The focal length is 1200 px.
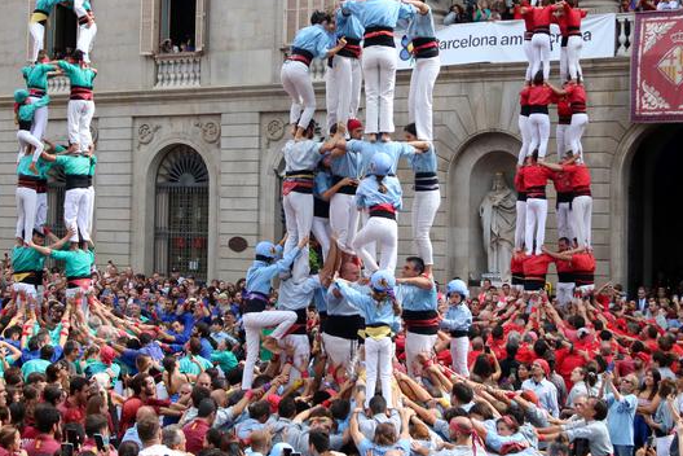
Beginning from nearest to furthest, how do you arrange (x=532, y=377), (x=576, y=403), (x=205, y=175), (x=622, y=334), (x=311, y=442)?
1. (x=311, y=442)
2. (x=576, y=403)
3. (x=532, y=377)
4. (x=622, y=334)
5. (x=205, y=175)

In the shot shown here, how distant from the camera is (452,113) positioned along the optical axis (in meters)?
26.9

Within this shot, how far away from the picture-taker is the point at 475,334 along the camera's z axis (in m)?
16.3

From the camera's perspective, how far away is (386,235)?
12.8 m

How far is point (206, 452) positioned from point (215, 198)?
23768 millimetres

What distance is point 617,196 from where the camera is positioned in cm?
2524

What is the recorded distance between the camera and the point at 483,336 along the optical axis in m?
16.3

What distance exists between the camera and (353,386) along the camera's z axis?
12299 millimetres

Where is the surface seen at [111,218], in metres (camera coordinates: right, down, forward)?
(-6.24, -0.27, 32.70)

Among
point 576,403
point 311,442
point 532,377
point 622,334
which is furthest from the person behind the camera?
point 622,334

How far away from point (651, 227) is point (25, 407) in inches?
797

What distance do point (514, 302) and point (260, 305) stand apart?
276 inches

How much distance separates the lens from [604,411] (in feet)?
33.1

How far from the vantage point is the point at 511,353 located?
14634mm

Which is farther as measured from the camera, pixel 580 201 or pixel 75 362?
pixel 580 201

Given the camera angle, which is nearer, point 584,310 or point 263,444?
point 263,444

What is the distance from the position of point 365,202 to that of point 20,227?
30.1 feet

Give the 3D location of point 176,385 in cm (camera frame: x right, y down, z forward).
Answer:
(-162, 155, 1185)

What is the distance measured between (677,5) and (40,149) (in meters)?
13.2

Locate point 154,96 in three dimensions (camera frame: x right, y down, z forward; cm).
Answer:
(-495, -348, 3183)

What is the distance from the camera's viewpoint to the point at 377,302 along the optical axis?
12.3 m

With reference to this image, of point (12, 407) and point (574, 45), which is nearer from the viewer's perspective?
point (12, 407)

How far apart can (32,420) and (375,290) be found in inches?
150
